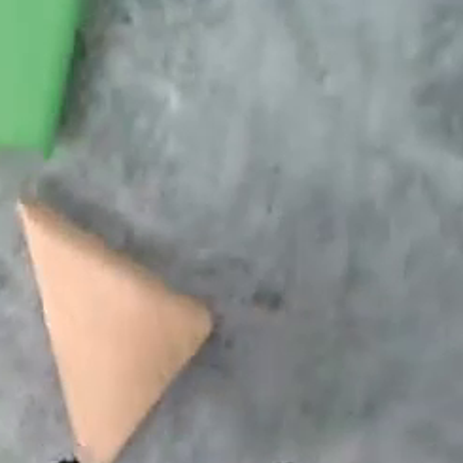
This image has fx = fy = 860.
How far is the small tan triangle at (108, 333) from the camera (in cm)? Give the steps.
Actual size ≈ 2.4 cm
Edges: (52, 347), (208, 310)
Size in pixels = √((208 − 52)² + (347 − 310)²) = 160 px
Distance from the camera = focal length × actual size / size in pixels = 860 × 2.4 / 160 = 12.9 cm
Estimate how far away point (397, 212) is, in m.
0.126
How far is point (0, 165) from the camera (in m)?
0.126
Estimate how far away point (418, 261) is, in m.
0.129
